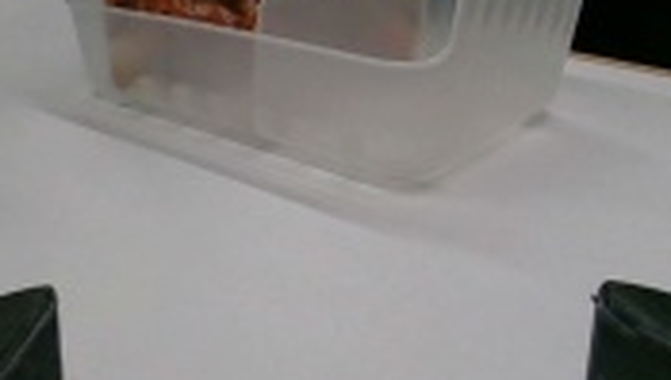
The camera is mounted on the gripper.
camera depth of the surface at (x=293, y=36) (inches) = 14.5
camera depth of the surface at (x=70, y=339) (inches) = 9.6
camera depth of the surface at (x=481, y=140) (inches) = 14.2
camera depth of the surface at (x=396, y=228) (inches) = 12.3
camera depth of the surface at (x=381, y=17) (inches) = 16.4
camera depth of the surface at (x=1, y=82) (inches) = 18.2
